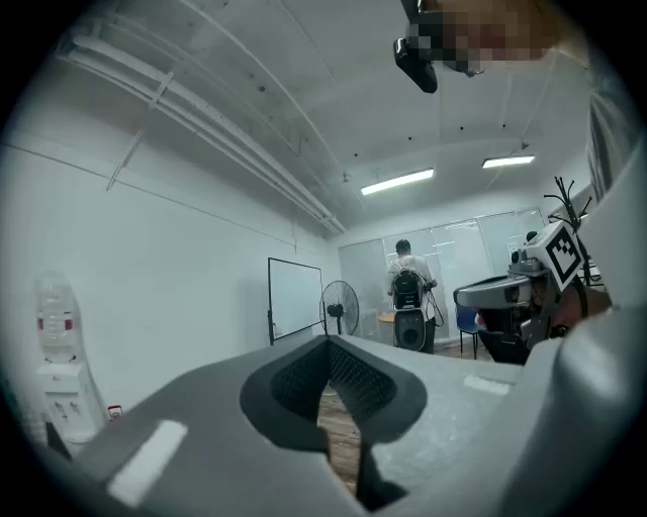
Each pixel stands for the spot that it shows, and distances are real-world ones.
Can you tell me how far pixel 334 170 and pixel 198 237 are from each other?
2677mm

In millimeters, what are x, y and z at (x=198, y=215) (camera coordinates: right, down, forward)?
(-1224, -434, 1203)

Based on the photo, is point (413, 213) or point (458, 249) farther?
point (413, 213)

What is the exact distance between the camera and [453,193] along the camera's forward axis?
2594mm

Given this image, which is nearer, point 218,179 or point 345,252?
point 218,179

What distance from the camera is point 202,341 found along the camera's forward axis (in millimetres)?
1025

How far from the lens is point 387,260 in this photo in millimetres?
3026

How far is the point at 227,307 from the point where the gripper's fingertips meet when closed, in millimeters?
1618

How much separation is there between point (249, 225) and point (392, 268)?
6.065 ft

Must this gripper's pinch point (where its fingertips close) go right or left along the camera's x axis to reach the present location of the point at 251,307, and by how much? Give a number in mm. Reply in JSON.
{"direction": "left", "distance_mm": 836}

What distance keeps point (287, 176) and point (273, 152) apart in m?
0.912

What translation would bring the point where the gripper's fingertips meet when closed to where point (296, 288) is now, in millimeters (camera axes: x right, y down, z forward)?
(-366, 311, 1808)

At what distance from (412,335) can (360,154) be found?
2955mm

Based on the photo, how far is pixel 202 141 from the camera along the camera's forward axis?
1229 millimetres

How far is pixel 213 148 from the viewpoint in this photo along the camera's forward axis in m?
1.375

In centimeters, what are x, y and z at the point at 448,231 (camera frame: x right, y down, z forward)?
(249.0, -57.2, 255.3)

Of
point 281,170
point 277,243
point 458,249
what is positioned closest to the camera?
point 281,170

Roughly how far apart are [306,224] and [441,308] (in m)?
3.104

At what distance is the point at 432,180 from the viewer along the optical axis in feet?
9.248

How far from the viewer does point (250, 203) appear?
1.844 meters

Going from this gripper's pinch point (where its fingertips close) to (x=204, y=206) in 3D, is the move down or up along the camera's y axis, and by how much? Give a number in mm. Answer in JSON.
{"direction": "up", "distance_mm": 598}

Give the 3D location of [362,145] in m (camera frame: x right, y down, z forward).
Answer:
(0.657, -1.994, 2.250)

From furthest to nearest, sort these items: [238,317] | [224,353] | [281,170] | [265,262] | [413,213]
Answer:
[413,213], [265,262], [281,170], [238,317], [224,353]

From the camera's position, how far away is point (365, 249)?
3.269 m

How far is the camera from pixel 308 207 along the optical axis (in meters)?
2.379

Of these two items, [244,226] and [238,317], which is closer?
[238,317]

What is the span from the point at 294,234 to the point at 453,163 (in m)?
3.615
